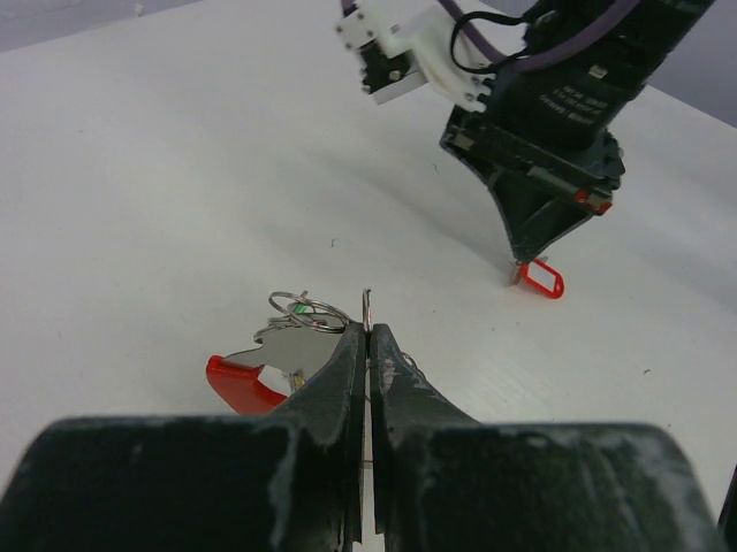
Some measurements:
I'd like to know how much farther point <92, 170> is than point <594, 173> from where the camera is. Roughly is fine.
5 inches
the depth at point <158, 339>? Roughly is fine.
11 inches
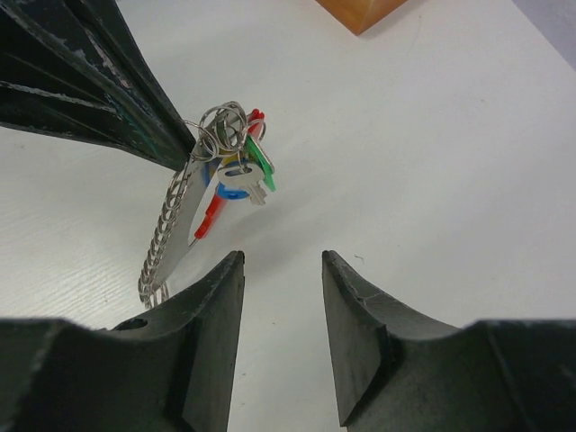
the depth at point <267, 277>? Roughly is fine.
12 inches
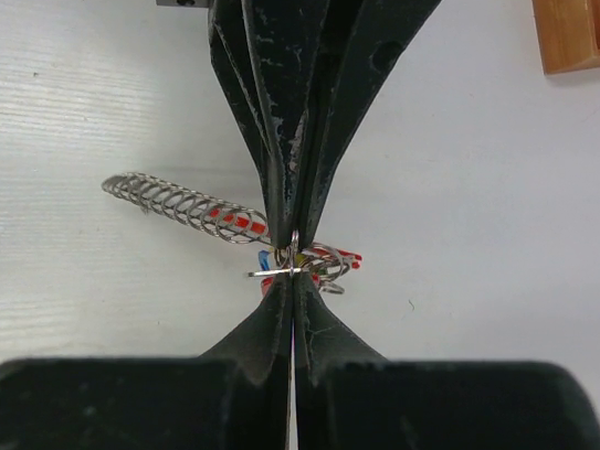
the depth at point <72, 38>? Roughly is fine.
10 inches
